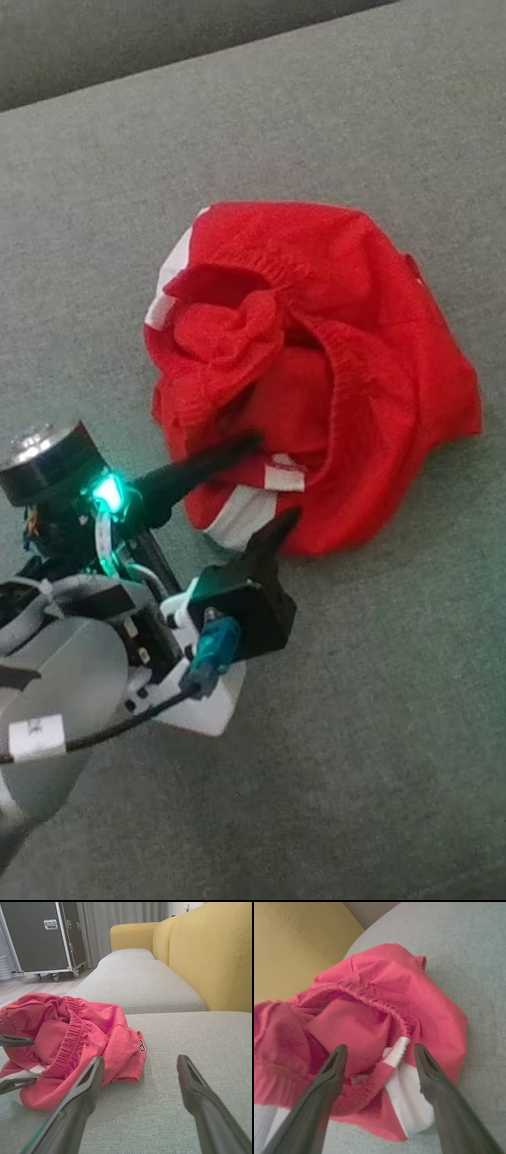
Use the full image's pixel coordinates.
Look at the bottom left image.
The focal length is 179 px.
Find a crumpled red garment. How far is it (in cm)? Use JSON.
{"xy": [68, 1036], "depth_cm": 20.7}
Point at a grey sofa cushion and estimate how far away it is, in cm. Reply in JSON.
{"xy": [232, 1065], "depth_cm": 26.4}
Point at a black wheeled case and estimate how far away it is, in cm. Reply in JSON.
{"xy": [43, 934], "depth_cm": 220.2}
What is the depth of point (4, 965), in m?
2.712
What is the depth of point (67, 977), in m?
2.717
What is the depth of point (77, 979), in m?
2.561
